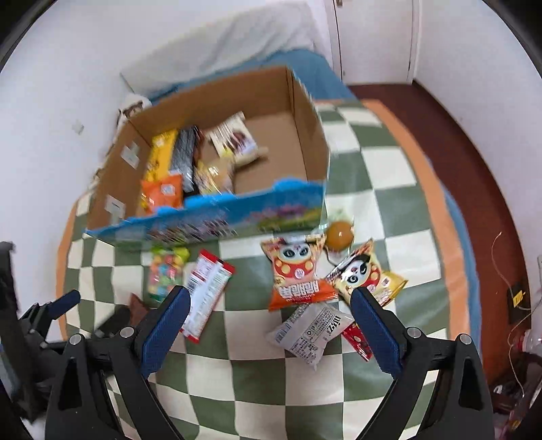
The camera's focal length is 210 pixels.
I'd like the distance from the camera to the green-and-white checked mat at <264, 382>. Measure in mm. -> 237 mm
Q: distance between the spot at <412, 141> and the red packet at <356, 338> (mm)? -> 359 mm
Point to a white packet, then give the depth in mm. -> <311, 332>, 249 mm
How far into the scene is the wrapper at <339, 231>, counting from the camera (mm)? -> 264 mm
